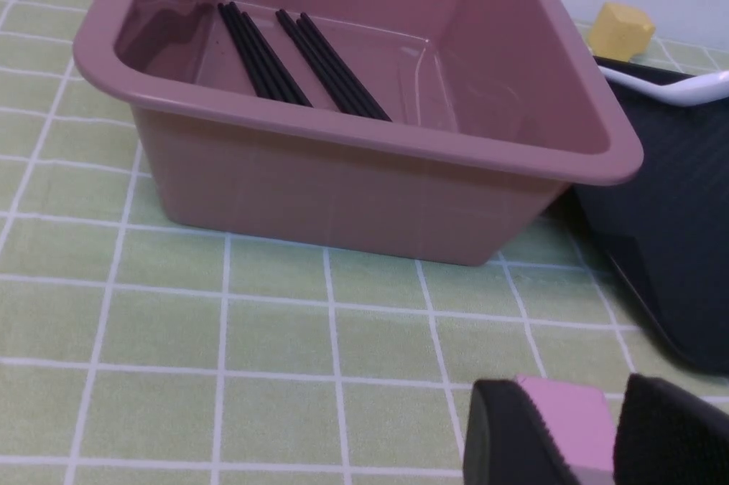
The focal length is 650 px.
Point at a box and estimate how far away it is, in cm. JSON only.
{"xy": [360, 194], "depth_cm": 29.2}
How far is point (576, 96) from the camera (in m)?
0.316
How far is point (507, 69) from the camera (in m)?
0.389
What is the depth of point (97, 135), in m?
0.360
